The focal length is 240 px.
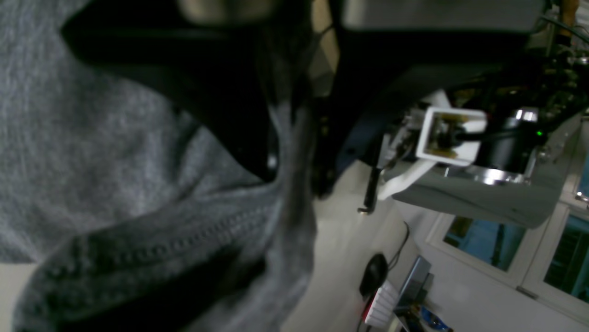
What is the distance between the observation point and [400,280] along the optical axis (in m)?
0.837

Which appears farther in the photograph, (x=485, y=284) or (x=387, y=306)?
(x=485, y=284)

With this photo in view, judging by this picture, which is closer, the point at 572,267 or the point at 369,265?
the point at 369,265

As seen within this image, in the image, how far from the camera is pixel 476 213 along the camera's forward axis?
36.87 inches

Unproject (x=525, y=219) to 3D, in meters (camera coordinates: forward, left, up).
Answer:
(0.831, -0.766, -0.176)

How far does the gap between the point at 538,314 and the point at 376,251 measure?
1318 mm

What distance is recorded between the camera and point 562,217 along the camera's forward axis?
1.364 m

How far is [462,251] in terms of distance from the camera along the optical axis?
1.503m

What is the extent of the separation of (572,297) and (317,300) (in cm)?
160.4

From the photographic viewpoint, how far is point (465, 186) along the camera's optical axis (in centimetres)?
87.1

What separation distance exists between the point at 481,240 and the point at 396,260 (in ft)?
3.721

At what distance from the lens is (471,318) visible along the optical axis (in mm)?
1318

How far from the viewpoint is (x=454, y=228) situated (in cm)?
159.0

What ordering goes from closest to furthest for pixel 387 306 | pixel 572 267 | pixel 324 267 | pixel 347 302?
1. pixel 324 267
2. pixel 347 302
3. pixel 387 306
4. pixel 572 267

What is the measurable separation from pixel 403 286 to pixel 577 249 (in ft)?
3.903

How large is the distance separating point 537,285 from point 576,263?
0.819 feet

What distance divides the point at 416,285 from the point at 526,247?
83.0 centimetres

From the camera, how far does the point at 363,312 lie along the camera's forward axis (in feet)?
2.115

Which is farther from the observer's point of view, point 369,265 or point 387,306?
point 387,306

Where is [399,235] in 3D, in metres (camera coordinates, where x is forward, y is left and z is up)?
(0.670, -0.280, -0.187)

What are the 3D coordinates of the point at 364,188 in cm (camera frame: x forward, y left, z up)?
(42.7, -11.9, -3.8)

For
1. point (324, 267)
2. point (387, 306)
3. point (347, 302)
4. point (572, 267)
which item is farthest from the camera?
point (572, 267)

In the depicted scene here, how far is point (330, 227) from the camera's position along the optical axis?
0.387 metres
